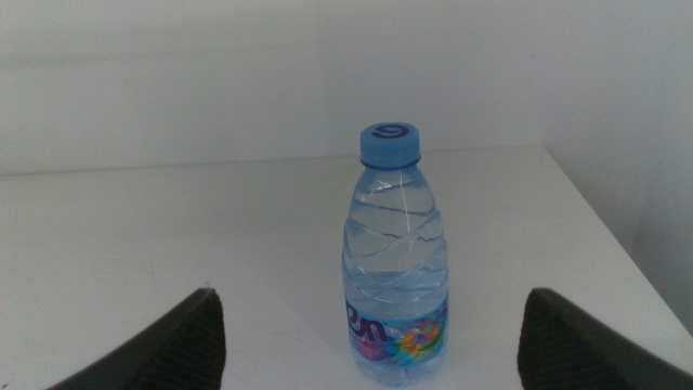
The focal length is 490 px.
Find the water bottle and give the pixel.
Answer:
(395,260)

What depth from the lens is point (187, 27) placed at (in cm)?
57.7

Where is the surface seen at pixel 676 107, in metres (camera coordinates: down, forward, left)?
(-0.100, 0.569, -0.382)

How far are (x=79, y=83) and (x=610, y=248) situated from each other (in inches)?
24.60

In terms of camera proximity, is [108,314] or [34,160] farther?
[34,160]

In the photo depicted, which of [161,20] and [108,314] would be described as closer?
[108,314]

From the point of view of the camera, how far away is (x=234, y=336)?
364mm

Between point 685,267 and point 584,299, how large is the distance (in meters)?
0.269

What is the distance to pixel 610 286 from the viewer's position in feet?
1.286

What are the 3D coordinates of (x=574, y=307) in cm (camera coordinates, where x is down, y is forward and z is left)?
(2.4, 10.5, -4.9)

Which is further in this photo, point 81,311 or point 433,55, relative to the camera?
point 433,55

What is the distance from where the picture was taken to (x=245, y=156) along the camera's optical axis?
659mm

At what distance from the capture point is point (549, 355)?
0.103 meters

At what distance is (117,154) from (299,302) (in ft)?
1.333

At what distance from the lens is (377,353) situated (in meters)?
0.295

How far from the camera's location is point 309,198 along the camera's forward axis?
0.550m

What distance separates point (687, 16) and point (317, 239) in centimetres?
47.4

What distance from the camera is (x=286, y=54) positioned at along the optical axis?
1.931ft
